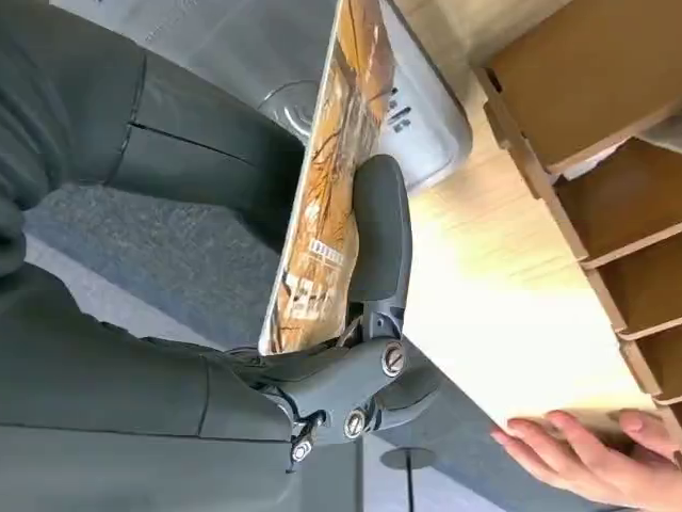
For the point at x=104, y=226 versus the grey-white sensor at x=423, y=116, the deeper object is the point at x=104, y=226.
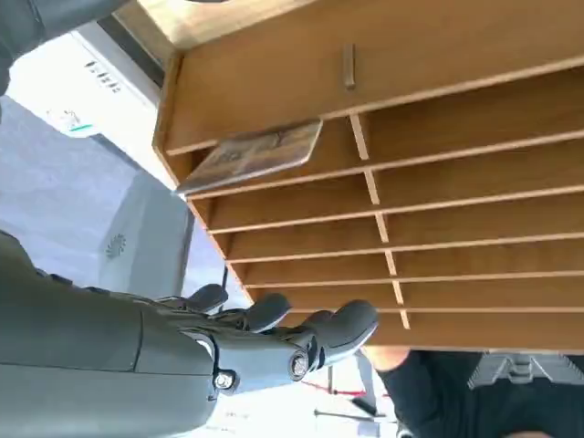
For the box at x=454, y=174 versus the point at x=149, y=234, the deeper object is the point at x=149, y=234.
